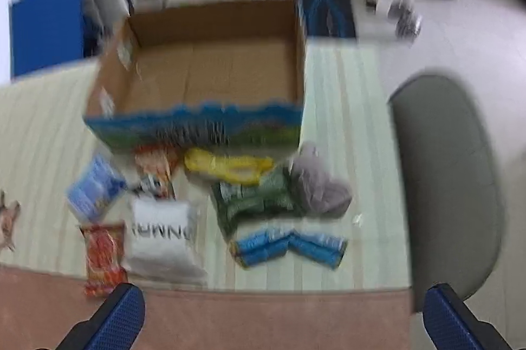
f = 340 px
Suppose a fan blew on the light blue pack from the side that faces the centre of the picture. Which way would it get pushed, right or left?
(1) right
(2) left
=> (2)
If the image were cropped to keep only x < width / 2, would the part of the red snack bag near (103, 253) be cut out?
(1) no
(2) yes
=> (1)
Which way should the white pouch be pushed to move it toward the nearest side edge of the photo, right or left?
(1) left
(2) right
=> (1)
Ranking the objects by how close they appear to the image's bottom edge, closest first, does the white pouch rank above the light blue pack?
(1) no
(2) yes
=> (2)
